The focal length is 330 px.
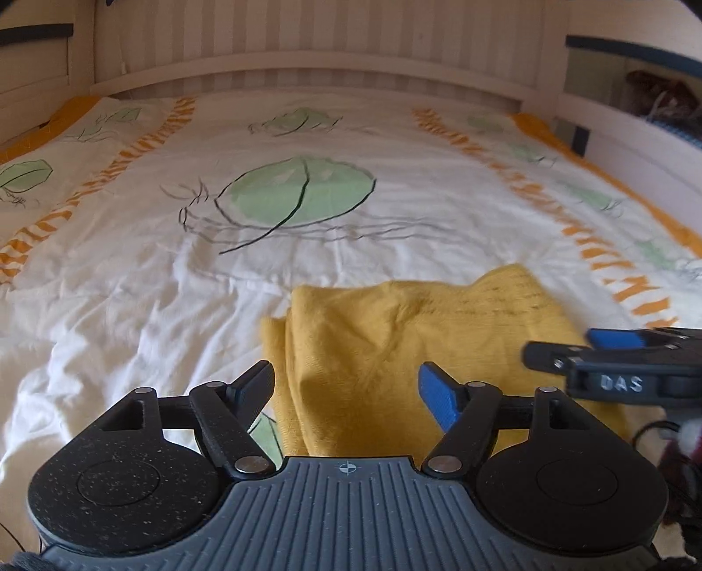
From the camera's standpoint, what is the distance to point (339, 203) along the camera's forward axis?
1.420ft

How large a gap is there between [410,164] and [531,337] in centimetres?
47.8

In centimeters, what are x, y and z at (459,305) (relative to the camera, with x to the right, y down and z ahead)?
(8.0, 0.9, 22.4)

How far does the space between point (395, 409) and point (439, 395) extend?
60mm

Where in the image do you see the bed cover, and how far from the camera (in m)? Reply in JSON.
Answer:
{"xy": [131, 285], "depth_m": 0.269}

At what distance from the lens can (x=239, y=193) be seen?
18.06 inches

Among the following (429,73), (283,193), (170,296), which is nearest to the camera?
(170,296)

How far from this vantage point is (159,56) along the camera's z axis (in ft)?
2.847

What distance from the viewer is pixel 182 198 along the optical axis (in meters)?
0.438

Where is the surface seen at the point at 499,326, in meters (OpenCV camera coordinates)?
(0.104, 0.023, 0.205)

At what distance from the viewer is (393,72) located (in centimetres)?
102.4

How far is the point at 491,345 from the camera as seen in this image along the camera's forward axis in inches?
7.67

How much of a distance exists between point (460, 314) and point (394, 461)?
0.169 m

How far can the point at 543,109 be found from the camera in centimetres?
105.4

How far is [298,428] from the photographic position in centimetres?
17.5

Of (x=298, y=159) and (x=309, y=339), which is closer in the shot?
(x=309, y=339)

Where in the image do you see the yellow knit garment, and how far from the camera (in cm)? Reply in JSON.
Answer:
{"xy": [395, 334], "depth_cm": 20.7}

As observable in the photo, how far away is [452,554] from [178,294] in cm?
29.1

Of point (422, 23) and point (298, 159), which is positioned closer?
point (298, 159)
